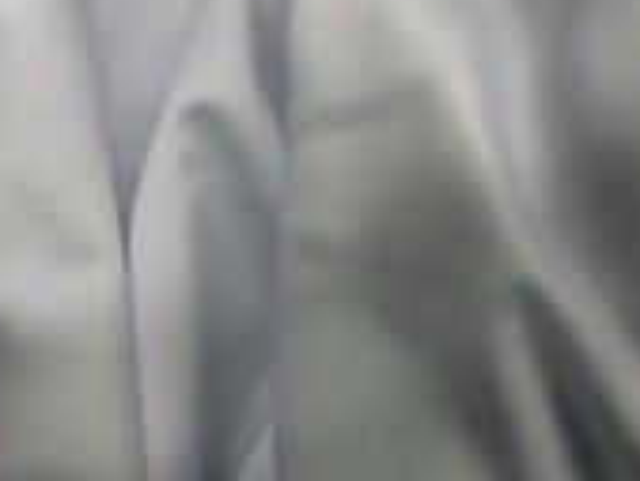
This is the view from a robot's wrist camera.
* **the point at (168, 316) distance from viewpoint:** 3.7 in
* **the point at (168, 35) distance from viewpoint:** 4.5 in
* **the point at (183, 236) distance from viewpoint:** 3.7 in
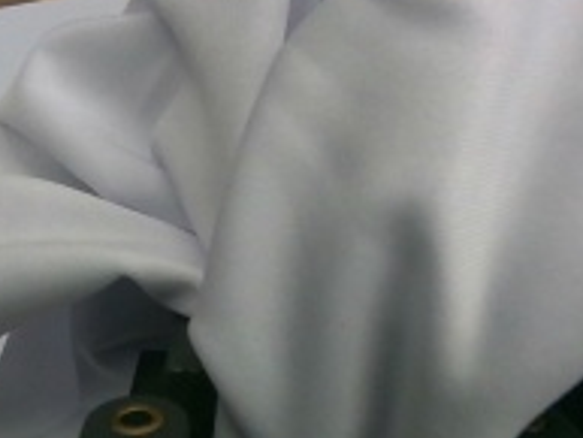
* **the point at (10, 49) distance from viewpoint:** 15.5 in
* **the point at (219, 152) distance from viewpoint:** 3.6 in
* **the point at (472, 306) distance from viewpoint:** 2.6 in
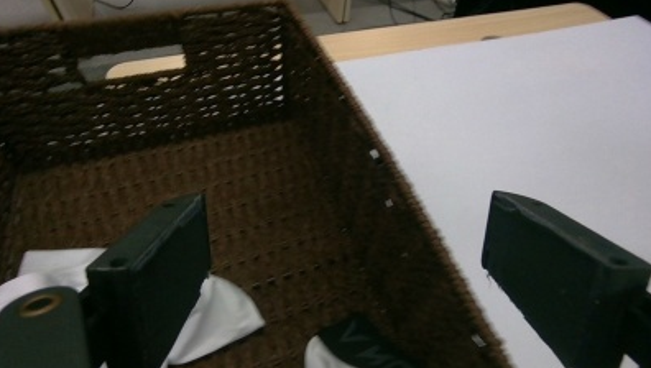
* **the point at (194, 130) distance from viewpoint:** 13.6 in
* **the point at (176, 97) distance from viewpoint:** 12.7 in
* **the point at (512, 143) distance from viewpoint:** 15.2 in
